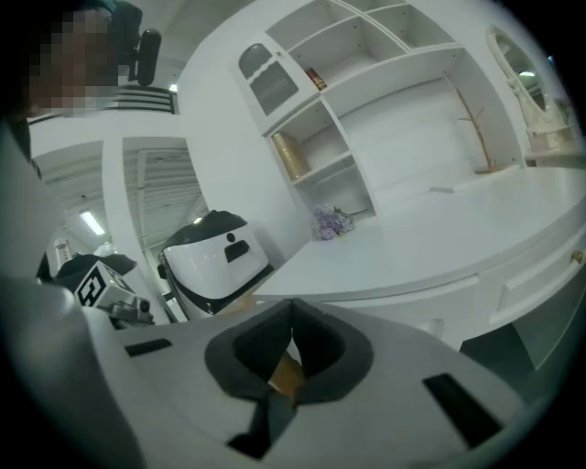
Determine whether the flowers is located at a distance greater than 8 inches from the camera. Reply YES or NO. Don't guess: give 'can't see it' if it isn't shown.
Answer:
YES.
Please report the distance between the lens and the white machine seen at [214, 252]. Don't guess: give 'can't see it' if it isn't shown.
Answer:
Roughly 23.9 inches.
